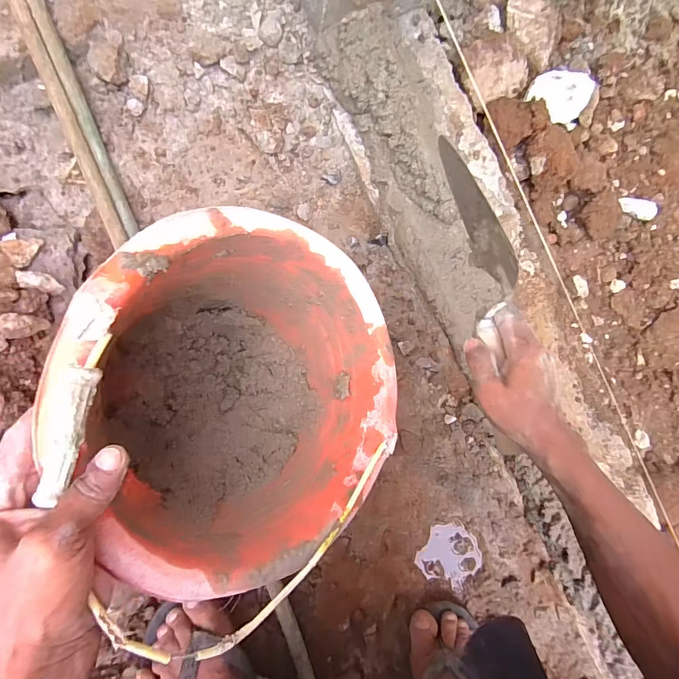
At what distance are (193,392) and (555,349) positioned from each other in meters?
0.497

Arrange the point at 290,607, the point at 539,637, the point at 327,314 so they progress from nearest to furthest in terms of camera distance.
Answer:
the point at 327,314, the point at 290,607, the point at 539,637

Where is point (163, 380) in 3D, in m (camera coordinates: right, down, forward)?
(-0.194, 0.045, 0.444)

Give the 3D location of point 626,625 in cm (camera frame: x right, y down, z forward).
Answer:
(21.1, 21.1, 29.7)

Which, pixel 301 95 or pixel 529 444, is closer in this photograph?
pixel 529 444

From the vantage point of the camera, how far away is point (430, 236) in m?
0.533

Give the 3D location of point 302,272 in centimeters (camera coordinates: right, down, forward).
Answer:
(-3.6, -6.5, 39.3)

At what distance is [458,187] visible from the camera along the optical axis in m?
0.381

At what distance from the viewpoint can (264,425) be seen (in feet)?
1.518

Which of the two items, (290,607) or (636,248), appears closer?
(290,607)

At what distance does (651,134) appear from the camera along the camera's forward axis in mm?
651

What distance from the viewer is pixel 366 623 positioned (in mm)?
521

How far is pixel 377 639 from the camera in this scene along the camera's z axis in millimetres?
523

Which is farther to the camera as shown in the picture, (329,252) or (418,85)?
(418,85)

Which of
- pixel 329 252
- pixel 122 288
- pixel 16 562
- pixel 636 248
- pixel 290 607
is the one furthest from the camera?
pixel 636 248

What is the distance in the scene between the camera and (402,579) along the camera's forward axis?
1.758ft

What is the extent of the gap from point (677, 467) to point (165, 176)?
2.991ft

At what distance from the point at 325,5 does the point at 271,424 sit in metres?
0.497

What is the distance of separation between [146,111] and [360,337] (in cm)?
40.0

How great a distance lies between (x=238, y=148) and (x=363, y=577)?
58.3 centimetres

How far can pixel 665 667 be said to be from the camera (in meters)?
0.278

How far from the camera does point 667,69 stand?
667mm

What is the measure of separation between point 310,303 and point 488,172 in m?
0.343
